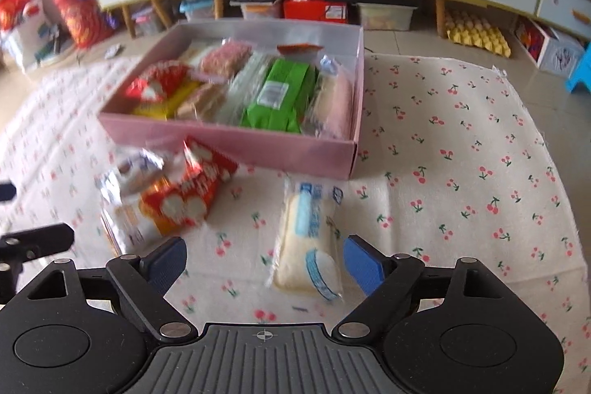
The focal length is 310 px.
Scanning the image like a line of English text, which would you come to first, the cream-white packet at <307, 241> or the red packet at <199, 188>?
The red packet.
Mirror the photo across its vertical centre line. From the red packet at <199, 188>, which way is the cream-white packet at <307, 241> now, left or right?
Left.
